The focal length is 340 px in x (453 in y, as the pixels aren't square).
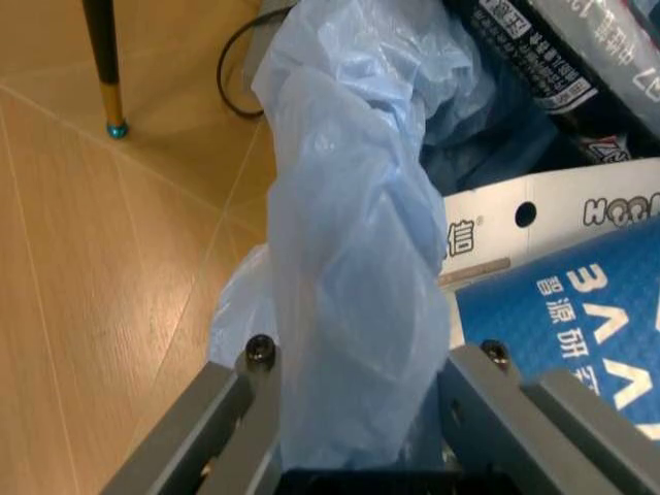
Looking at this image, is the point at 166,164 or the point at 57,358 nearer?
the point at 57,358

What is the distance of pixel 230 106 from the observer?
0.66 m

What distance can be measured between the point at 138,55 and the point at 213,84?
0.14 meters

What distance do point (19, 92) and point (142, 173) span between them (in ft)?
0.73

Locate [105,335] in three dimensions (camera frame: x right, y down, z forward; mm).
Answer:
(-338, 99, 510)

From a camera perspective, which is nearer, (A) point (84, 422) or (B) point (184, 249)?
(A) point (84, 422)

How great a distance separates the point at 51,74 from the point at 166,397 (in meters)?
0.47

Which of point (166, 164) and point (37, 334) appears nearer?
point (37, 334)

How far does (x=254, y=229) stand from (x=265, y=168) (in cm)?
9.6

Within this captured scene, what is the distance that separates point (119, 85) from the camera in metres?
0.52

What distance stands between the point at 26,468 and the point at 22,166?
1.122 ft

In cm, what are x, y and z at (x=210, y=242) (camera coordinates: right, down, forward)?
(-20.4, -0.8, 58.8)

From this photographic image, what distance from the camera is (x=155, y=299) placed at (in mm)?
542

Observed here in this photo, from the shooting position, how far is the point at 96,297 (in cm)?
51.9

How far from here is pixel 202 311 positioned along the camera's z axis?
557 millimetres

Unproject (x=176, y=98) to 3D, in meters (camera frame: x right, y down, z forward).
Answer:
(-0.286, -0.214, 0.636)

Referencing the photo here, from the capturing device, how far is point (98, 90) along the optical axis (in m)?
0.60

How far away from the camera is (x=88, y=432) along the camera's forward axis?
0.47 m

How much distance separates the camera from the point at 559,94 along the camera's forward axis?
0.12 meters

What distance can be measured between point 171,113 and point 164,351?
326mm

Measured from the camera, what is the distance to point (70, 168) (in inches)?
21.83
